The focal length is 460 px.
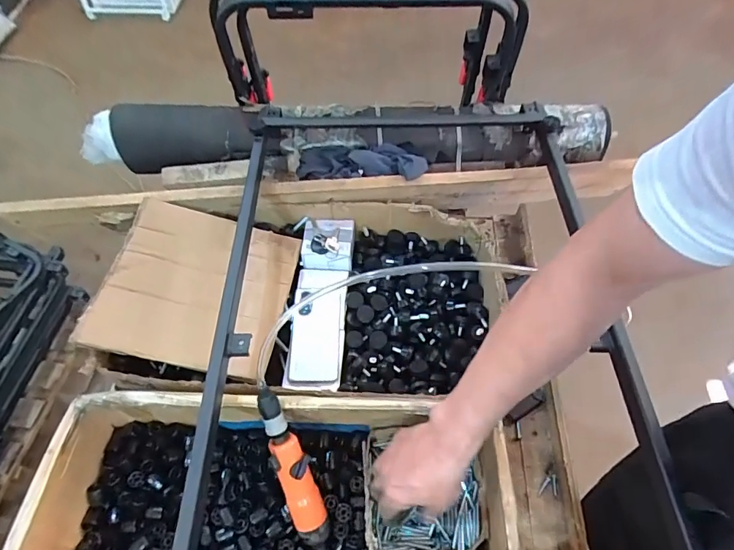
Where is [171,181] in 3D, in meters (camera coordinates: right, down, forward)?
(-0.365, -0.175, 0.856)

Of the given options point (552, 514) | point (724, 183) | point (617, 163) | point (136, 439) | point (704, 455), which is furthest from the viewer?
point (617, 163)

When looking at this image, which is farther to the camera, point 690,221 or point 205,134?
point 205,134

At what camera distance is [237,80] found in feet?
2.807

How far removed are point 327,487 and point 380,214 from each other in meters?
0.426

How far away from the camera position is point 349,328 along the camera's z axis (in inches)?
28.28

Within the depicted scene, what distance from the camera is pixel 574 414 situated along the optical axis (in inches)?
50.50

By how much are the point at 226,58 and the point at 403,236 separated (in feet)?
1.501

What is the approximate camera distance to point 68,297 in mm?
1407

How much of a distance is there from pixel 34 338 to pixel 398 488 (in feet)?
4.333

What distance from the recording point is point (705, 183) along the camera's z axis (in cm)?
28.5

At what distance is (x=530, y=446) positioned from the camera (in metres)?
0.724

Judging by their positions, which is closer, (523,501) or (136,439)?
(136,439)

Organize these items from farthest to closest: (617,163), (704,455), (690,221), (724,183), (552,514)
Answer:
(617,163), (552,514), (704,455), (690,221), (724,183)

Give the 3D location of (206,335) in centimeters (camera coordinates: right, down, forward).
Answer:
(-22.8, 8.6, 65.2)

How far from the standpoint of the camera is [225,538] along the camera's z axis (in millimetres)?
580

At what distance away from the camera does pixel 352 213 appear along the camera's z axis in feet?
2.567

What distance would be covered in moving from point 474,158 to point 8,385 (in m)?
1.333

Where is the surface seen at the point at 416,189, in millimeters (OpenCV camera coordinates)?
(82, -143, 765)

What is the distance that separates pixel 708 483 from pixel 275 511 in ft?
1.543

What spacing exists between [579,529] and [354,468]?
1.076 feet

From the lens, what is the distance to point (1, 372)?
4.029ft
